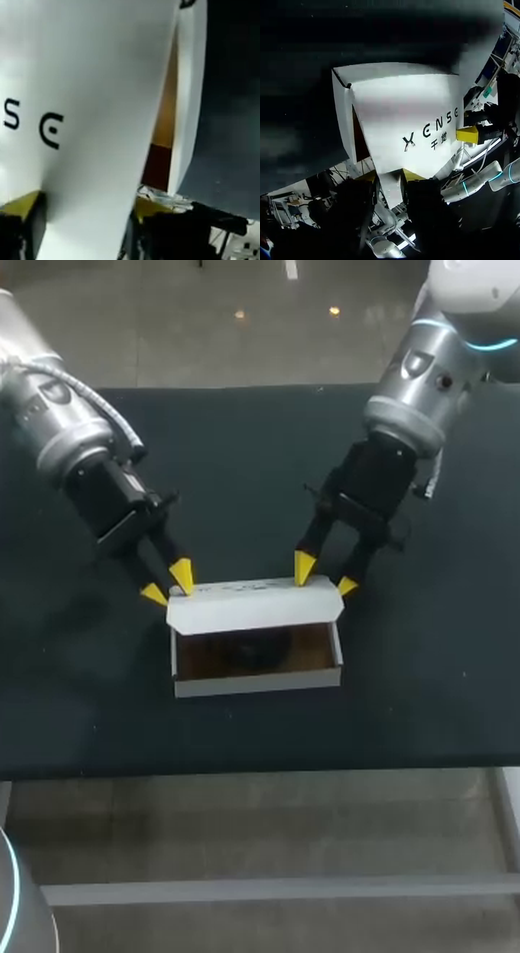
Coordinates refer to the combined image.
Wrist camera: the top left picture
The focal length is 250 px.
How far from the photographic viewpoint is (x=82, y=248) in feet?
0.42

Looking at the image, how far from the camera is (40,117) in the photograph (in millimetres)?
118

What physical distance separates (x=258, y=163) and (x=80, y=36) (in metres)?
0.16

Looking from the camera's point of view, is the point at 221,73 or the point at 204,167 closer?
the point at 221,73

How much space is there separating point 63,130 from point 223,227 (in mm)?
982

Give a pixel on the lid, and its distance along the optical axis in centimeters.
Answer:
(61, 80), 10.7 centimeters

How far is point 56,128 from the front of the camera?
0.378 feet

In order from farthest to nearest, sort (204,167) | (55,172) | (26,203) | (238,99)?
(204,167), (238,99), (55,172), (26,203)

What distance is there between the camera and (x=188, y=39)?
0.280ft

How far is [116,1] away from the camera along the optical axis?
0.08m

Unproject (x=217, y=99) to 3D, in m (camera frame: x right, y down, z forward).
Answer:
(0.057, -0.018, 0.153)

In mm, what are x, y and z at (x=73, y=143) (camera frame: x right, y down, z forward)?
(-26, 7, 112)

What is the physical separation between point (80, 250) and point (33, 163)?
58 mm

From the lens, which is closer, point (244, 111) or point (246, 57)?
point (246, 57)

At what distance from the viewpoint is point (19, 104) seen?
0.12 meters

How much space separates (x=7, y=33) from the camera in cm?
11.6

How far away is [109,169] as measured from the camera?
10.8cm

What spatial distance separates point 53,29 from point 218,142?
0.14 meters
